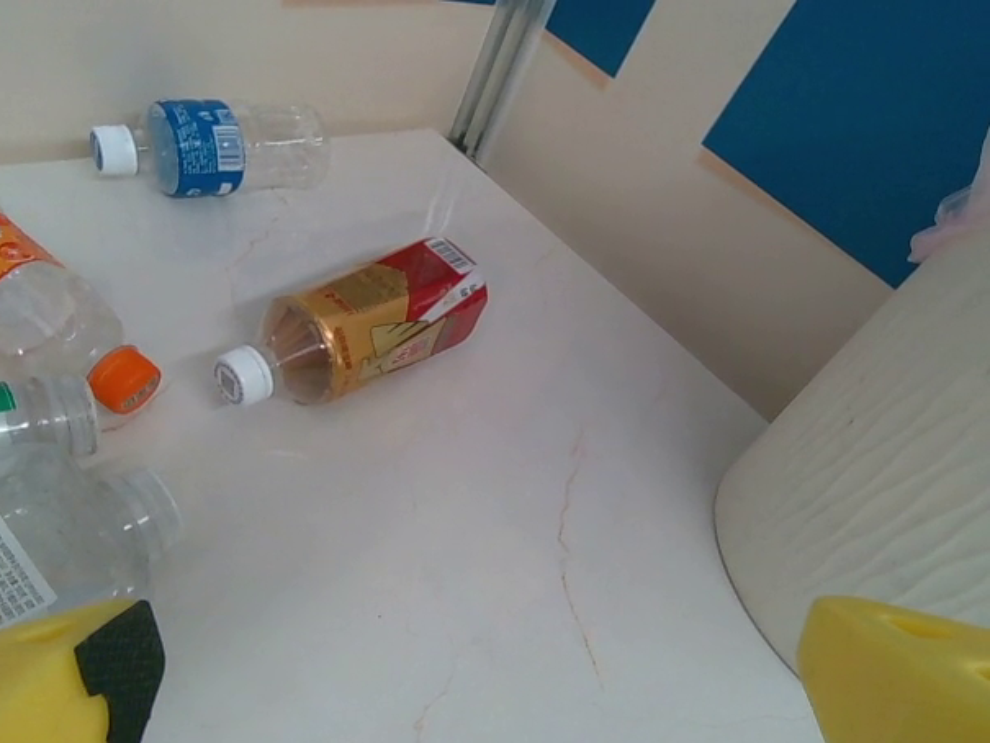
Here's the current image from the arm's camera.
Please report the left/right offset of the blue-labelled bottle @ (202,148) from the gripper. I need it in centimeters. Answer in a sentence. With respect to the gripper tips, the lateral displacement of the blue-labelled bottle @ (202,148) is 18.4 centimeters left.
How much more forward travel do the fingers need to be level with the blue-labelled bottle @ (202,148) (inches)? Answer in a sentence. The approach-axis offset between the TCP and the blue-labelled bottle @ (202,148) is 15.4 inches.
